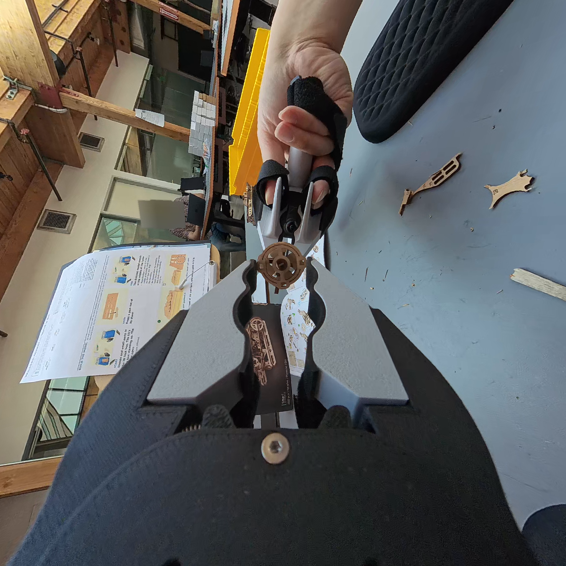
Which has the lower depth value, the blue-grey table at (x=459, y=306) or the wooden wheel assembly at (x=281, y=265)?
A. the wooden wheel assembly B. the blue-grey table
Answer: A
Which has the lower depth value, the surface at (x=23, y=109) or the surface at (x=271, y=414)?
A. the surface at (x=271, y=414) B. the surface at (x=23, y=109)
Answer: A
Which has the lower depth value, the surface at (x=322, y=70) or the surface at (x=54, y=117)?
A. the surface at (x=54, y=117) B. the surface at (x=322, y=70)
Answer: B
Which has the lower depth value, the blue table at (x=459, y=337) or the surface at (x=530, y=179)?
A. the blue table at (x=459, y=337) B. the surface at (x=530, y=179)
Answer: B
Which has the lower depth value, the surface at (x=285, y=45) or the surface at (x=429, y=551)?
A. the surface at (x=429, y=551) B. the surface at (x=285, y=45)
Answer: A
